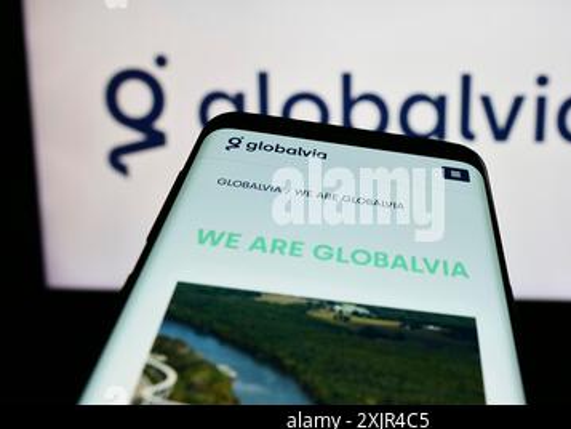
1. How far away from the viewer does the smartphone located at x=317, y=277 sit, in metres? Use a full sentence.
The distance between the lens and the smartphone located at x=317, y=277 is 0.215 metres.
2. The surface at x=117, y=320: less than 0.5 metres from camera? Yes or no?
Yes.
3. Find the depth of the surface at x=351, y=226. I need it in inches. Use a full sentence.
The surface at x=351, y=226 appears at a camera distance of 9.0 inches.
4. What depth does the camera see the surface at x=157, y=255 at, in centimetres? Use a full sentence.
Measured from the camera, the surface at x=157, y=255 is 21.6 centimetres away.
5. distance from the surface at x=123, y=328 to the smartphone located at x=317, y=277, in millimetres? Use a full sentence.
A straight line from the surface at x=123, y=328 to the smartphone located at x=317, y=277 would be 38 millimetres long.
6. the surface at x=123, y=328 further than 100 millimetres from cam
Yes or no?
Yes.
